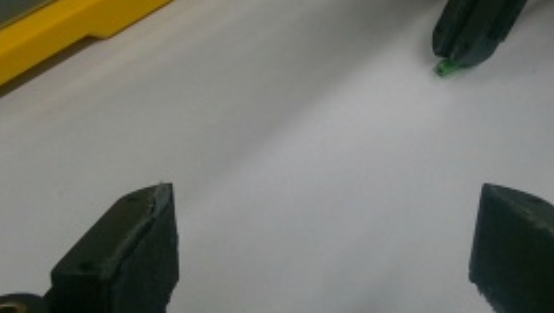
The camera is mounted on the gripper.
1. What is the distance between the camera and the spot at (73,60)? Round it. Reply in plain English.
The z-distance from the camera to the spot at (73,60) is 26 centimeters.
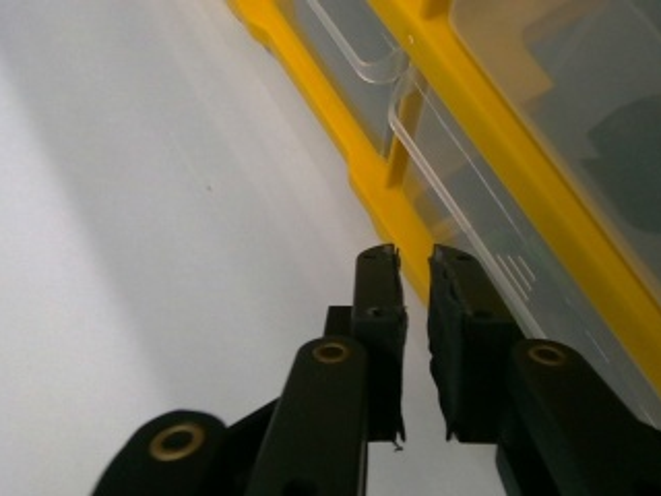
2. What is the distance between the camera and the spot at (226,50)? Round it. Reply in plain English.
The z-distance from the camera to the spot at (226,50) is 24 centimeters.
